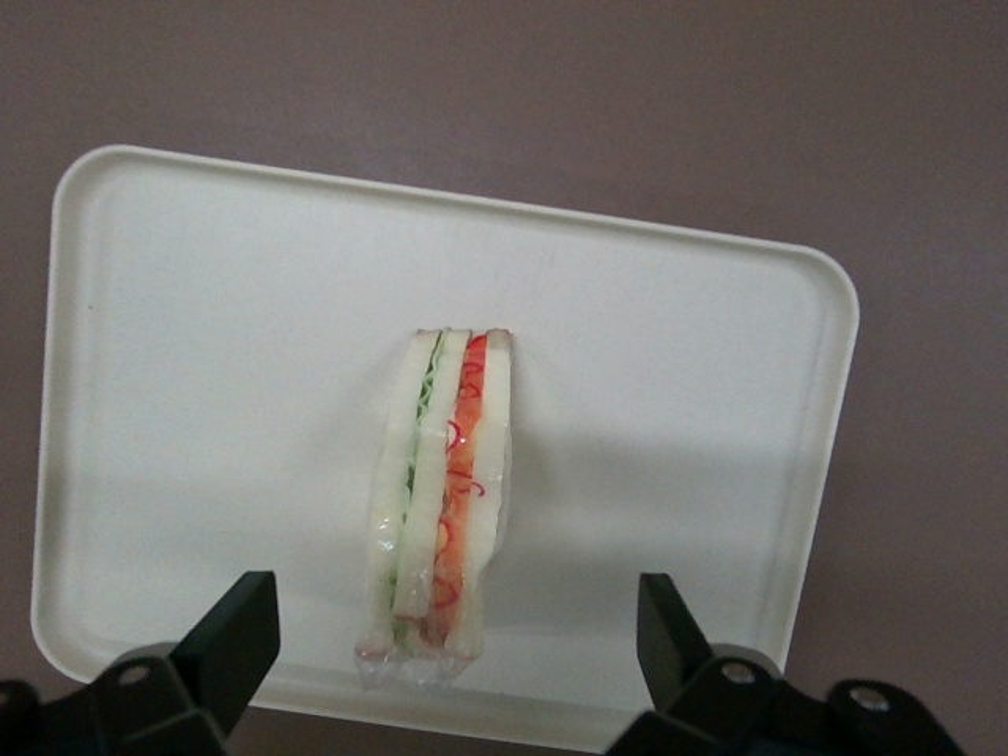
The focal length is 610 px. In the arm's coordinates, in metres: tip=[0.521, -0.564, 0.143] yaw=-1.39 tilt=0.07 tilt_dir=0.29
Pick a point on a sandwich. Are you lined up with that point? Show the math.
Sandwich: at (443, 490)
Spot straight below the gripper: (476, 507)
Gap right in the picture ≈ -0.013 m
Gap up in the picture ≈ 0.006 m
Picture right, in the arm's axes = (cos(yaw), sin(yaw)) = (cos(-1.39), sin(-1.39)) = (0.180, -0.984)
Picture up, in the arm's axes = (-sin(yaw), cos(yaw)) = (0.984, 0.180)
Move = gap right * picture right + gap up * picture up = -0.013 * (0.180, -0.984) + 0.006 * (0.984, 0.180) = (0.004, 0.014) m
Goal = tip + move = (0.521, -0.564) + (0.004, 0.014) = (0.525, -0.550) m
Distance to move = sqrt(0.004^2 + 0.014^2) = 0.015 m
Lined up (within 0.02 m)? 0.015 < 0.02, so yes
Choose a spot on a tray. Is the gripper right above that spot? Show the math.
Tray: at (207, 348)
Spot straight below the gripper: (476, 507)
Gap right in the picture ≈ -0.134 m
Gap up in the picture ≈ 0.059 m
Picture right, in the arm's axes = (cos(yaw), sin(yaw)) = (cos(-1.39), sin(-1.39)) = (0.180, -0.984)
Picture up, in the arm's axes = (-sin(yaw), cos(yaw)) = (0.984, 0.180)
Move = gap right * picture right + gap up * picture up = -0.134 * (0.180, -0.984) + 0.059 * (0.984, 0.180) = (0.034, 0.142) m
Goal = tip + move = (0.521, -0.564) + (0.034, 0.142) = (0.555, -0.422) m
Distance to move = sqrt(0.034^2 + 0.142^2) = 0.146 m
Lined up (within 0.02 m)? 0.146 >= 0.02, so no
